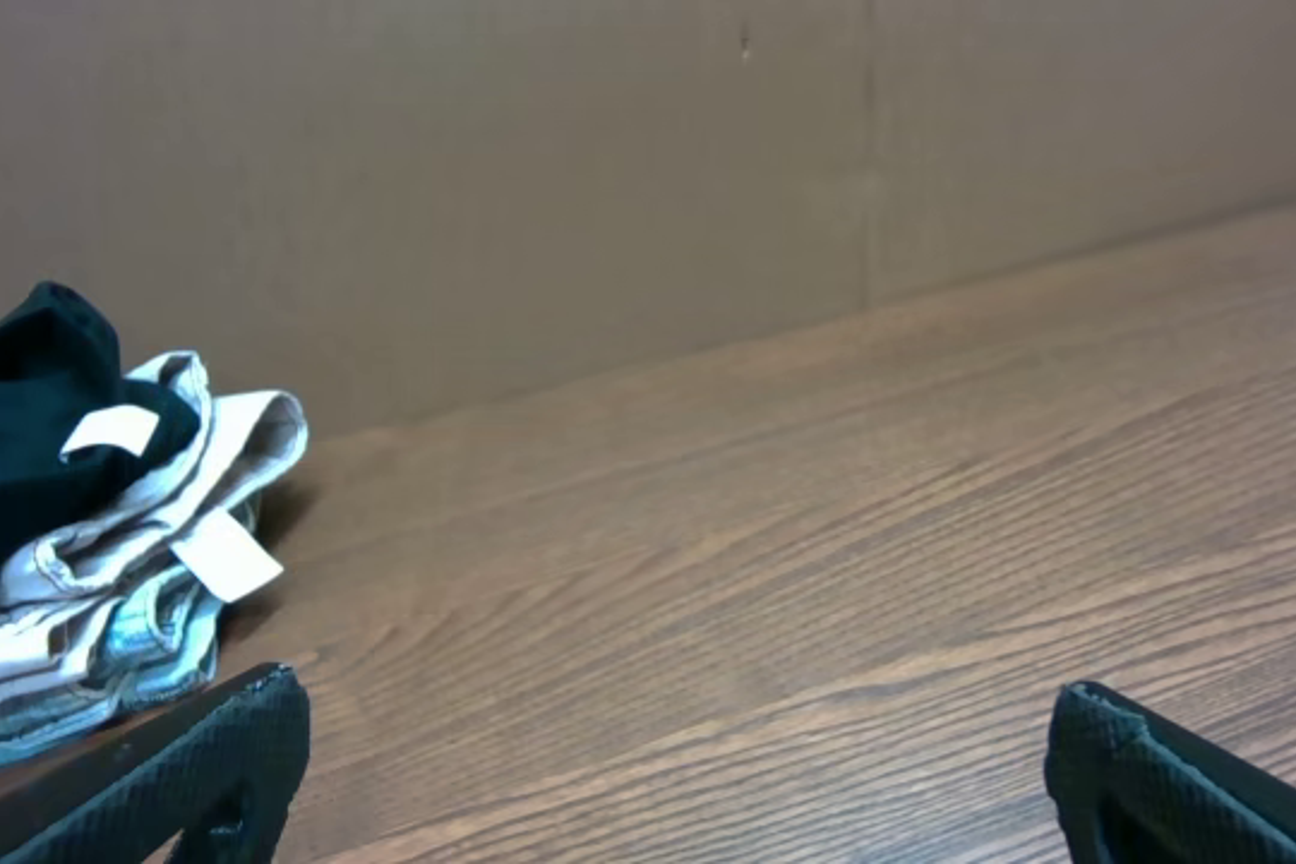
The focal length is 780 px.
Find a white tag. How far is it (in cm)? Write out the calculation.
Position in the image: (219, 553)
Edge pixels: (195, 524), (256, 589)
Apparent size = √((256 − 195)² + (589 − 524)²) = 89 px
Physical size ≈ 4.6 cm
Distance from the camera = focal length × physical size / apparent size = 780 × 4.6 / 89 = 40.3 cm
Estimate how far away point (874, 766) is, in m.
0.286
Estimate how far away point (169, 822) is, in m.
0.071
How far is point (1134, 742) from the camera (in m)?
0.078
